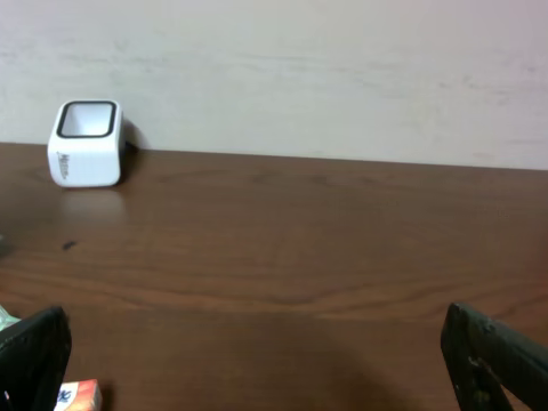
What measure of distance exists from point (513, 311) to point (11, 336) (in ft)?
1.298

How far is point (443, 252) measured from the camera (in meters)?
0.418

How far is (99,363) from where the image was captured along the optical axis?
26.4 cm

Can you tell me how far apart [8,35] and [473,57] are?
654mm

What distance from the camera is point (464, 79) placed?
54.4cm

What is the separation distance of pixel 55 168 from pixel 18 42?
0.215 m

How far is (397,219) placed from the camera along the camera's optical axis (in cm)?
47.2

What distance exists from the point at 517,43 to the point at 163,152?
53.0 centimetres

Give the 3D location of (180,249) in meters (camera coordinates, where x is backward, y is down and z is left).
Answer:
(-0.384, 0.046, 0.098)

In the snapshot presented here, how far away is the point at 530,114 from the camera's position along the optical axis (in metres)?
0.572

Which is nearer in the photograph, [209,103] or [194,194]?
[194,194]

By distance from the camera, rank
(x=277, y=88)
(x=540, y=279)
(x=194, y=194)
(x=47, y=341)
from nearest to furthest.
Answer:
(x=47, y=341) < (x=540, y=279) < (x=194, y=194) < (x=277, y=88)

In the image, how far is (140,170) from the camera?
53.0cm

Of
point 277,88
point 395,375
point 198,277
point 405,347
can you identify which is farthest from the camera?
point 277,88

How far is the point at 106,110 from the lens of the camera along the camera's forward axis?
496mm

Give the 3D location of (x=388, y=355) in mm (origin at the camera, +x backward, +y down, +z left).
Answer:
(-296, 118, -89)

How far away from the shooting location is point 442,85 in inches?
21.53

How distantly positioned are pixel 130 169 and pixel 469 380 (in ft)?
1.696

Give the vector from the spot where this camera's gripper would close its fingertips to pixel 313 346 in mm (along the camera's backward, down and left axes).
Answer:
(-202, 78, -37)

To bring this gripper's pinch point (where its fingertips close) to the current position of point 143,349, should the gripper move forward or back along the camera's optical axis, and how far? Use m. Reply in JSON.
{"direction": "forward", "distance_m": 0.183}

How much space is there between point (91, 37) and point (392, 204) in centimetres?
47.5

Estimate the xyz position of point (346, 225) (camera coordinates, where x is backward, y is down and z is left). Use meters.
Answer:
(-0.449, 0.024, -0.086)

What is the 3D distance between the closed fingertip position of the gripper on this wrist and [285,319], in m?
0.233

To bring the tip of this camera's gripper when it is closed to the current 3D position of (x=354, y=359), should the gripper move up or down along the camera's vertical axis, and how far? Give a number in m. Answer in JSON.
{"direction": "down", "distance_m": 0.084}

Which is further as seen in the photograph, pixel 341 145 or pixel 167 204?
pixel 341 145

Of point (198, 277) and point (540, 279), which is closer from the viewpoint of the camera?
point (198, 277)

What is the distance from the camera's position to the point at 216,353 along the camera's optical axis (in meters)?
0.283
